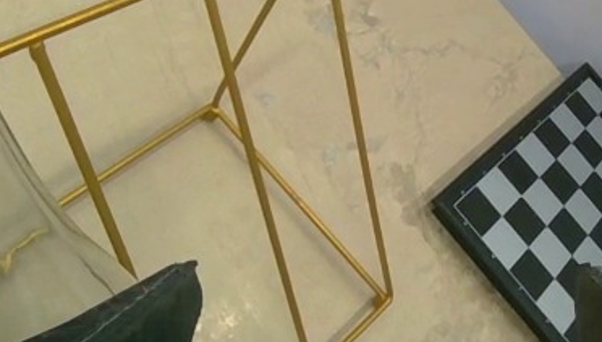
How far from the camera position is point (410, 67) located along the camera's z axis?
658 millimetres

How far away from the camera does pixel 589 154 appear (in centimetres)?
67.6

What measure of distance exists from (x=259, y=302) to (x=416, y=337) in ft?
0.415

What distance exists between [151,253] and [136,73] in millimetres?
140

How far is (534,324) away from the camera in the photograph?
21.96 inches

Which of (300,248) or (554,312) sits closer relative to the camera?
(300,248)

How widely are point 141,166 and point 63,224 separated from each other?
22.1 centimetres

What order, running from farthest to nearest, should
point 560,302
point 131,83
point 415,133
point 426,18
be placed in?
point 426,18 > point 415,133 > point 560,302 > point 131,83

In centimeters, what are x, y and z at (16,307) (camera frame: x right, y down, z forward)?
(-10.1, 4.9, 27.2)

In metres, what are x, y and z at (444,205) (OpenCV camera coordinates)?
(0.120, 0.028, 0.572)

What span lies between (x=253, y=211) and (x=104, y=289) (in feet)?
0.761

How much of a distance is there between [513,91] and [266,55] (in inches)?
10.64

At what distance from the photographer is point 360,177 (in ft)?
1.893

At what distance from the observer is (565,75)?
2.452 ft

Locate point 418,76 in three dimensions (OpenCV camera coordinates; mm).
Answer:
(113, -90, 655)

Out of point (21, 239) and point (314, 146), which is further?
point (314, 146)

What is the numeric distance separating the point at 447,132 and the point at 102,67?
0.299 metres

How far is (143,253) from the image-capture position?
484 millimetres

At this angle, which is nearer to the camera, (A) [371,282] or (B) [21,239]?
(B) [21,239]

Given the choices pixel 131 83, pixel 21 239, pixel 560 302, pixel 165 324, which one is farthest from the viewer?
pixel 560 302

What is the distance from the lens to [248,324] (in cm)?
48.7

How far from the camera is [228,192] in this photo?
527mm

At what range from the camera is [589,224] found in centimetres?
62.9
